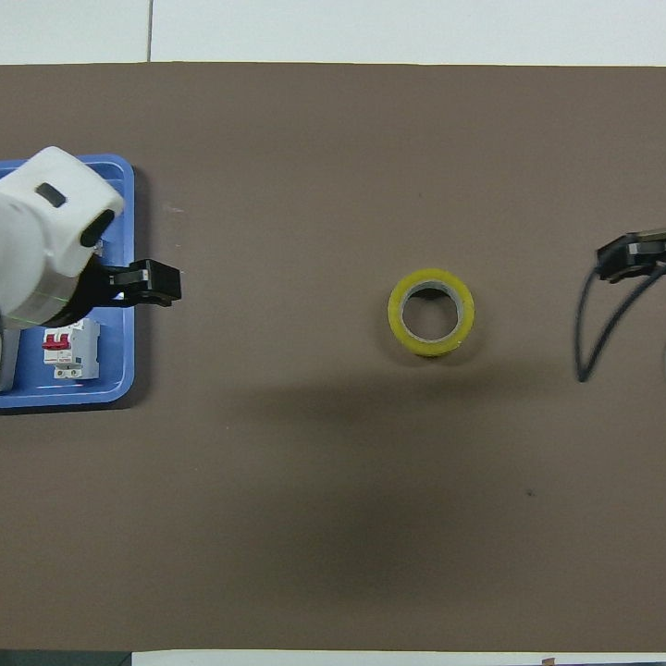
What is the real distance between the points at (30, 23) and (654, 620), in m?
1.190
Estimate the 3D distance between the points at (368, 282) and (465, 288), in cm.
13.4
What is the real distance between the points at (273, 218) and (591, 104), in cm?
47.2
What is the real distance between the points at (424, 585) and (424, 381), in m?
0.264
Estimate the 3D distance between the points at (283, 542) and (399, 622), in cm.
18.1
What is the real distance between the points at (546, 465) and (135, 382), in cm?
55.1
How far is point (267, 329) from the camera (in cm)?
85.3
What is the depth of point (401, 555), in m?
0.825
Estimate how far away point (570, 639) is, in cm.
81.4
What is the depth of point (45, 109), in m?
0.890
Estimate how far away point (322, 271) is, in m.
0.868
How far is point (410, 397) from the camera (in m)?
0.844
